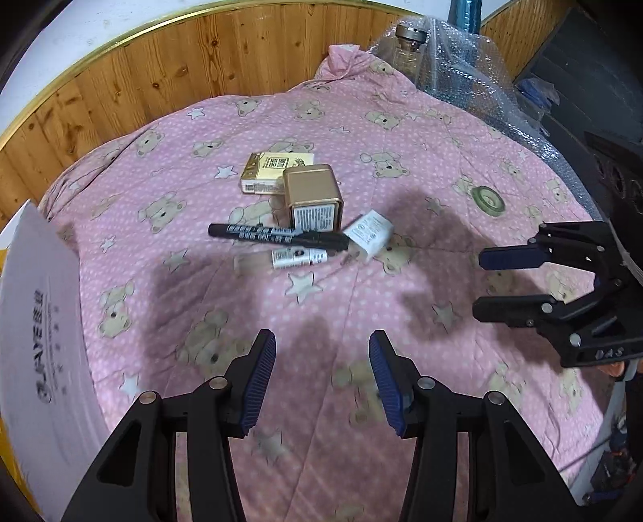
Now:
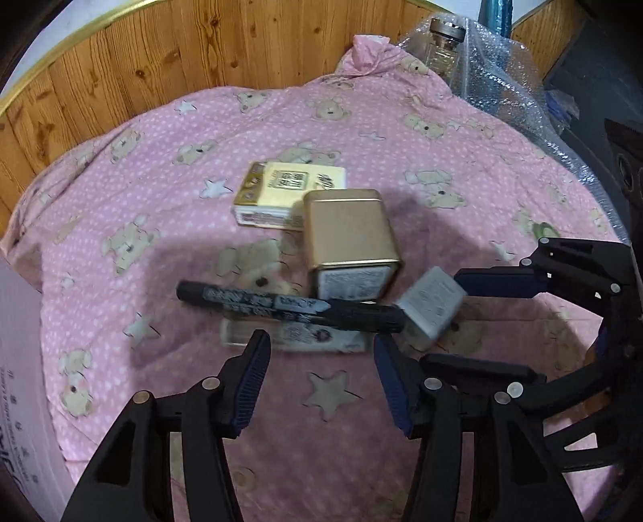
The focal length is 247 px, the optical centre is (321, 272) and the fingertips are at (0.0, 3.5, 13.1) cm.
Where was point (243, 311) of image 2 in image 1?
[251, 238]
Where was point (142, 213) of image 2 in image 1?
[170, 191]
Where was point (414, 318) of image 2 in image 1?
[356, 241]
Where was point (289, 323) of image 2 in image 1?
[278, 247]
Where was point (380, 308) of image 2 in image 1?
[333, 232]
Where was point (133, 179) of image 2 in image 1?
[158, 168]
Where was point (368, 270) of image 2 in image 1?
[322, 207]
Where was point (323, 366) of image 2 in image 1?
[299, 270]
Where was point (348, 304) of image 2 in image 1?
[314, 232]
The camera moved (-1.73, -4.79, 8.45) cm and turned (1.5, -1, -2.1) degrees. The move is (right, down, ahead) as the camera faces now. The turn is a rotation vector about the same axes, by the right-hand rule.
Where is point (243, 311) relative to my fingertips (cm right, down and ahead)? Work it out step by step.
Same point in image 1: (251, 238)
Lens distortion: small
Corrected for the turn = (251, 238) rotated by (-1.5, 1, 2.1) degrees = (257, 242)
Shift in y = 242 - 311 = -69 px
Pixels from centre = 242 - 272 = -30 px
Depth = (focal length * move down - pixels from centre * move ahead) / shift = (247 * (-4.79) - (-30) * 8.45) / (-69) = (-1183.13 - (-253.5)) / (-69) = -929.63 / (-69) = 13.5 cm
Right of the camera ≈ -4.4 cm
Down from the camera ≈ 2.2 cm
Offset = (right, down, depth) - fingertips = (-4.4, 2.2, 13.5) - (0.0, 3.5, 13.1) = (-4.4, -1.3, 0.4) cm
If I closed now, would that point be between the fingertips? maybe
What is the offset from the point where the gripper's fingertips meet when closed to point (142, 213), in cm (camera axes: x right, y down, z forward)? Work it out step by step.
Same point in image 1: (170, 191)
Lens distortion: too large to triangulate
Depth by eye ≈ 17.8 cm
Right of the camera ≈ -16.4 cm
Down from the camera ≈ -5.4 cm
Offset = (right, down, depth) - fingertips = (-16.4, -5.4, 17.8) - (0.0, 3.5, 13.1) = (-16.4, -8.9, 4.7) cm
If I closed now, would that point be between the fingertips? no
